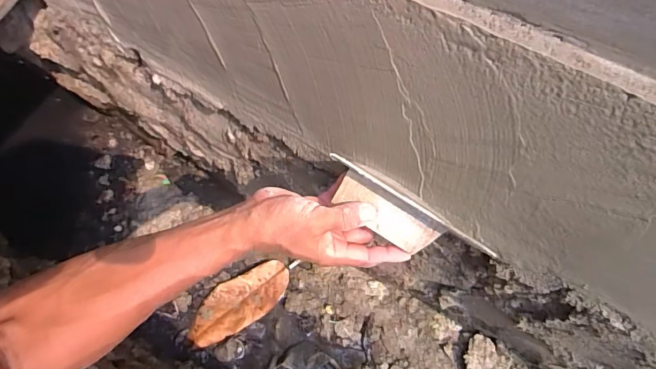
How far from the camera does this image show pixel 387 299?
0.809 m

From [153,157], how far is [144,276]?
0.641m

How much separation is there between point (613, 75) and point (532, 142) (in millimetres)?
68

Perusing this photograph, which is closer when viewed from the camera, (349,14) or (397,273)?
(349,14)

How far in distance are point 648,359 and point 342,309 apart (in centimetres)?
49.6

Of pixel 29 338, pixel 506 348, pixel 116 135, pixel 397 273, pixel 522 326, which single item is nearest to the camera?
pixel 29 338

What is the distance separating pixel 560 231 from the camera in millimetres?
344

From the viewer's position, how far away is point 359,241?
42.0 centimetres

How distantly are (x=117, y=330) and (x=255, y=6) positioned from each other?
0.293 m

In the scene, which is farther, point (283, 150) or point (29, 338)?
point (283, 150)

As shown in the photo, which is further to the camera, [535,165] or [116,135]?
[116,135]

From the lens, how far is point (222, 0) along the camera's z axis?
1.226 feet

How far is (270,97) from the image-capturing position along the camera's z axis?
1.484 feet

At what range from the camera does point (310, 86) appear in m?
0.394

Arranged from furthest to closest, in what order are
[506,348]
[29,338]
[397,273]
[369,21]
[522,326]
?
[506,348] → [397,273] → [522,326] → [29,338] → [369,21]

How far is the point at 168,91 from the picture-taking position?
1.869 feet

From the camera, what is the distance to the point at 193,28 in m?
0.437

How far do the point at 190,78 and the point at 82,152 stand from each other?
1.930ft

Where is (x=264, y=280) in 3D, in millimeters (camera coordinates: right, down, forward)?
(-125, 190, 833)

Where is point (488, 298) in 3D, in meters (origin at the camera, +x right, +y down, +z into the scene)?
(0.201, 0.142, 0.527)

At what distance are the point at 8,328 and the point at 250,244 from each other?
194 mm

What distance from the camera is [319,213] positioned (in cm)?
37.8

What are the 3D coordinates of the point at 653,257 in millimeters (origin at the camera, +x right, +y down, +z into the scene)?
(239, 54, 309)
